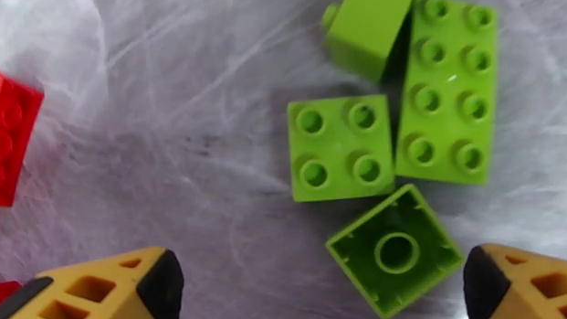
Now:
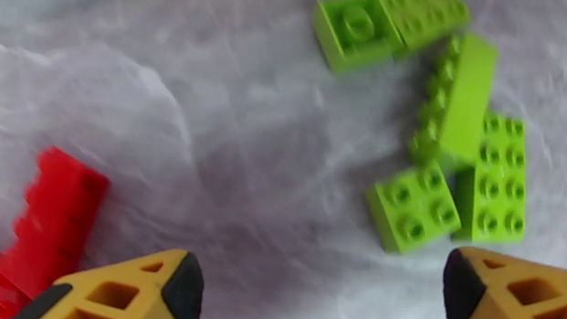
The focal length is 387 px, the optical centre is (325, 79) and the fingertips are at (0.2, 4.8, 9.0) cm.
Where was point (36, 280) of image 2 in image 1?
out of view
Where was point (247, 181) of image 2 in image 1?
[148, 88]
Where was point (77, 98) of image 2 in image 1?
[31, 27]
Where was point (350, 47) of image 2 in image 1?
out of view
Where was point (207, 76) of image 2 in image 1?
out of view
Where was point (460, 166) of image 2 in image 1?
[381, 68]
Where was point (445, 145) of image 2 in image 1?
[335, 29]
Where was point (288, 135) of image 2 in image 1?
[192, 38]
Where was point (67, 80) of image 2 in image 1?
[26, 14]
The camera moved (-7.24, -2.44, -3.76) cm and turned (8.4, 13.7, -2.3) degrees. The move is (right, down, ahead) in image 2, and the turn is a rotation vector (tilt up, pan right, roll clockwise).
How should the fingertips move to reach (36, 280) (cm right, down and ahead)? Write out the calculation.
In image 1: out of view, so can't triangulate
Estimated depth ≈ 9.7 cm
Right of the camera ≈ -11.1 cm
Down from the camera ≈ 7.7 cm
From the fingertips = (right, down, depth) - fingertips = (-11.1, 7.7, 9.7) - (0.2, 4.8, 9.0) = (-11.3, 2.9, 0.7) cm
If I closed now, would that point be between the fingertips? no
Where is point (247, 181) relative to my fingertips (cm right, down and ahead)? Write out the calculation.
In image 1: (148, 88)
Lens distortion: small
Corrected for the turn = (148, 88) rotated by (-8.4, -13.7, 2.3) degrees = (14, 141)
Shift in x = 14 - 247 = -233 px
Pixels from centre = 14 - 325 = -311 px
Depth = (focal length · move right - pixels from centre · move ahead) / shift = (387 · (-7.24) - (-311) · (-3.76)) / (-233) = (-2801.88 - 1169.36) / (-233) = -3971.24 / (-233) = 17.0 cm
Right of the camera = (x - centre x) · depth / focal length = (247 - 325) · 17.0 / 387 = -3.4 cm
Down from the camera = (y - centre y) · depth / focal length = (181 - 79) · 17.0 / 387 = 4.5 cm
From the fingertips = (right, down, depth) - fingertips = (-3.4, 4.5, 17.0) - (0.2, 4.8, 9.0) = (-3.6, -0.3, 8.0) cm
If I closed now, would that point be between the fingertips? no
